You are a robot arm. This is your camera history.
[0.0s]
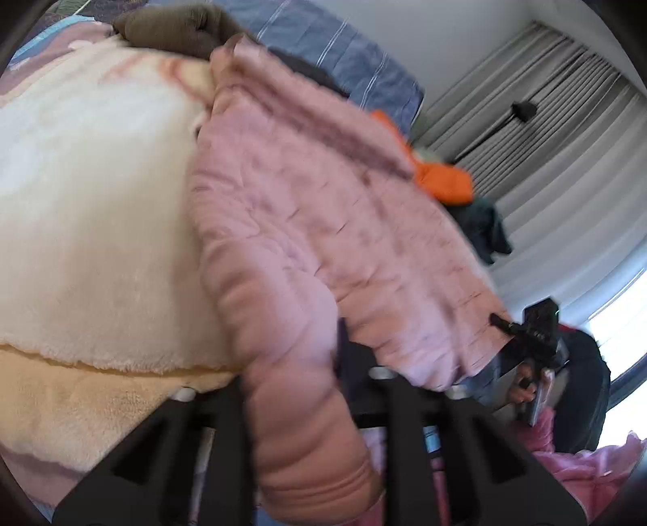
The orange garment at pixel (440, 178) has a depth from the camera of 0.68 m.
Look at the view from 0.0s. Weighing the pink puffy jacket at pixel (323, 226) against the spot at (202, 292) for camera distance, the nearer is the spot at (202, 292).
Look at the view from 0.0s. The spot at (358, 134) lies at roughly 0.34 m from the camera.
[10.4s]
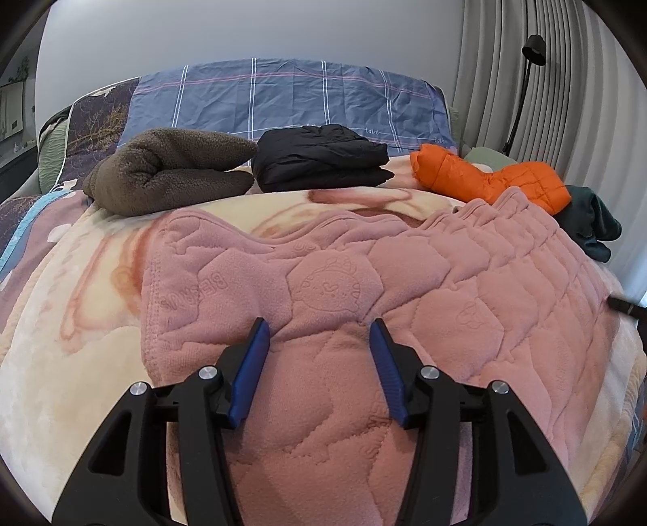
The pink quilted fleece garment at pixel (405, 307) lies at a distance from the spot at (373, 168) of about 0.37 m.
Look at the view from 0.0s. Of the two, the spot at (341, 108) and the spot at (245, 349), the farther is the spot at (341, 108).
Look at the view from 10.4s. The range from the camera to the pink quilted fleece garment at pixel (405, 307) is 0.12 m.
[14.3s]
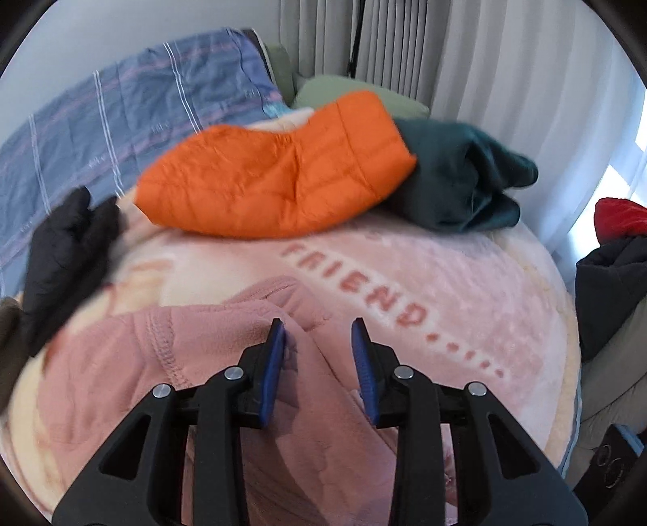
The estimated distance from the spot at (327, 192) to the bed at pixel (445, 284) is 0.19 m.
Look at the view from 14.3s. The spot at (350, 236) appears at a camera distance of 0.31 m.
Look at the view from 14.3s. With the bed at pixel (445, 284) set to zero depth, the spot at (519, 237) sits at 0.08 m.
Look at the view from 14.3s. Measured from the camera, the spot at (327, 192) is 0.32 m away.
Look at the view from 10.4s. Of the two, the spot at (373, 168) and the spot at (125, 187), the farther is the spot at (373, 168).
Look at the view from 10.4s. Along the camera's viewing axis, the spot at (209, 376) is 0.07 m out.
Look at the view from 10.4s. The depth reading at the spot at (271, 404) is 0.08 m.
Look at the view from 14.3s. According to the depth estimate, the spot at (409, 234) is 0.32 m from the camera.
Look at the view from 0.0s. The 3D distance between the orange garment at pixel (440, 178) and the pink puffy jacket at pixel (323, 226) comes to 0.66 m.
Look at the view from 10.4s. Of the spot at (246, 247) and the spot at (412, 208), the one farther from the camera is the spot at (412, 208).
